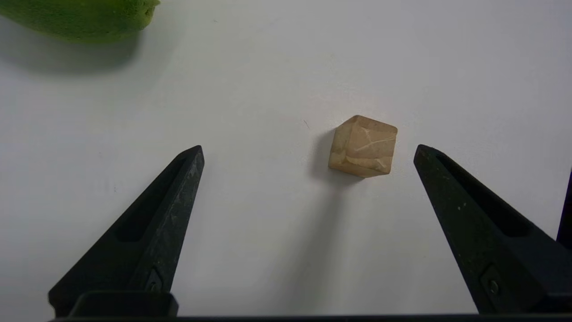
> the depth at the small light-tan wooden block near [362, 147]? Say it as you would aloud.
One hundred forty-four millimetres
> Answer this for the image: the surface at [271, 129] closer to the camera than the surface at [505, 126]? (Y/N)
Y
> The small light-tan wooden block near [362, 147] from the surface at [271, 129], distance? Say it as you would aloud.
Fifty-two millimetres
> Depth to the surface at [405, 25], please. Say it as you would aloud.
One hundred eighty-nine millimetres
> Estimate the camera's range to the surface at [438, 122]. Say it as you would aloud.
One hundred eighty-four millimetres
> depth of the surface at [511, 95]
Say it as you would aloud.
One hundred ninety-seven millimetres
